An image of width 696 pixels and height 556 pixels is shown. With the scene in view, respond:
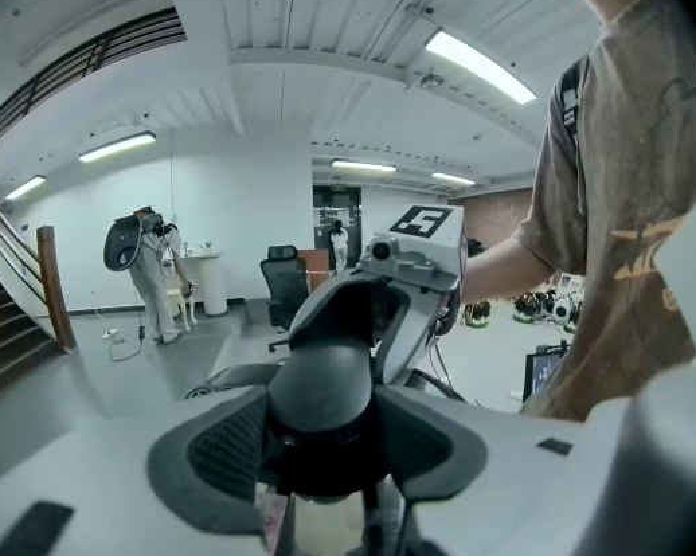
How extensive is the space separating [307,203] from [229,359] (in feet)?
7.26

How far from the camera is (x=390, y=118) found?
2518 mm

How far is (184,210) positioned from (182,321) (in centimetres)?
148.6

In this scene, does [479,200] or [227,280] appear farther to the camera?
[479,200]

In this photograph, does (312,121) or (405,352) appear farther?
(312,121)

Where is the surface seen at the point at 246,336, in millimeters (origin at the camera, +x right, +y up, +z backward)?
(-1225, -714, -2189)

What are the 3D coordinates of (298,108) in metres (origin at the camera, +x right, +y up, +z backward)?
(-0.551, 2.212, -2.135)

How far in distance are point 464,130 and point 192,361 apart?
14.679 ft

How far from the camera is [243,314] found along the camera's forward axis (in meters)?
2.38

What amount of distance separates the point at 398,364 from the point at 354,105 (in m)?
3.08

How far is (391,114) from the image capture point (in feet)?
7.89

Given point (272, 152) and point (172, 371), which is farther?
point (272, 152)

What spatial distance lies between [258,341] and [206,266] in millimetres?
1085

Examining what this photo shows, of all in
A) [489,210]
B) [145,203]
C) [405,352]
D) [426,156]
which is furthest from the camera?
[489,210]

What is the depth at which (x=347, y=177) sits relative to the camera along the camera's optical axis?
14.583 ft

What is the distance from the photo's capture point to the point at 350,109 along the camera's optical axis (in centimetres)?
227.4

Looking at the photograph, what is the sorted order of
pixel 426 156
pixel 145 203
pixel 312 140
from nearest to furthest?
pixel 145 203
pixel 312 140
pixel 426 156

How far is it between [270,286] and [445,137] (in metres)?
3.61

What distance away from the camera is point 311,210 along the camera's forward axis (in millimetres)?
2761

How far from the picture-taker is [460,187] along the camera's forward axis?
5.22 metres

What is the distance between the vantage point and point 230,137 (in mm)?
2153

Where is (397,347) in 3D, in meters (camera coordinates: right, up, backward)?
(0.032, -0.044, -0.124)

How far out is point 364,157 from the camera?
140.18 inches
